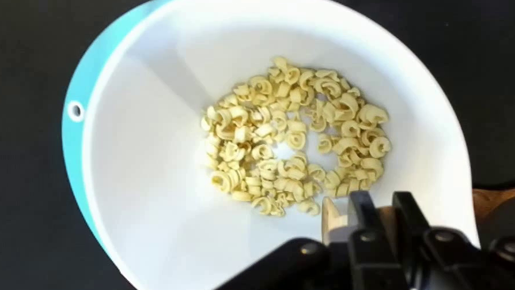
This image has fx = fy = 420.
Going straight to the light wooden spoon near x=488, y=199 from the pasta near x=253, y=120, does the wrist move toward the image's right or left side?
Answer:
right
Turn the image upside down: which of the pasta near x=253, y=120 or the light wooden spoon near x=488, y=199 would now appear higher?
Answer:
the light wooden spoon
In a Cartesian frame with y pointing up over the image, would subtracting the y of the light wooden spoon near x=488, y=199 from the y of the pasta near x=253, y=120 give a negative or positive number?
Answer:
positive
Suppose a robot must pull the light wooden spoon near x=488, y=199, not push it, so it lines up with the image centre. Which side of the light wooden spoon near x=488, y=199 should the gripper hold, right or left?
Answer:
left
